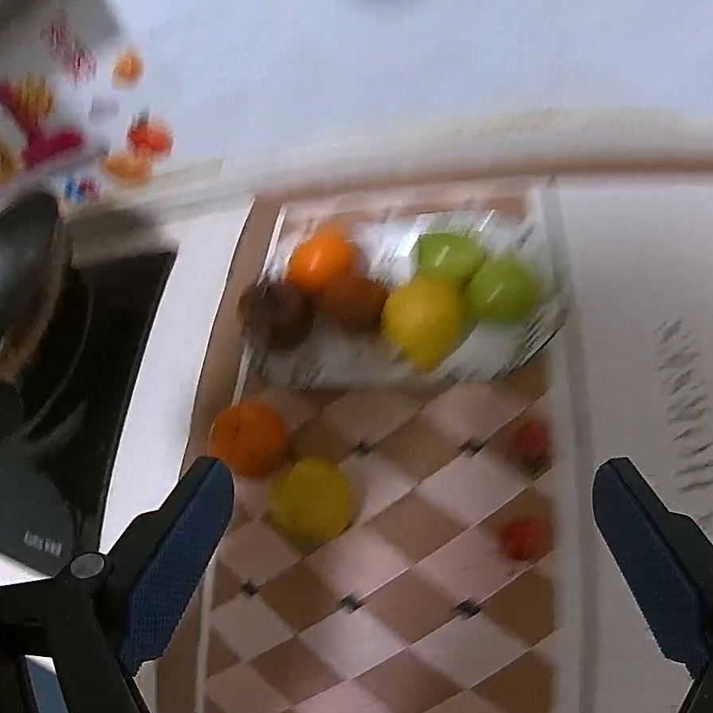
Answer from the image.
(1) Scanning the image left to right, which of the brown fruit at <274, 308> or the green apple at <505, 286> would the arm reach last?
Solution: The green apple.
(2) If I tell a helper to swap the brown fruit at <274, 308> with the green apple, in which direction would they carry the brown fruit at <274, 308> across the image, left or right?
Solution: Right.
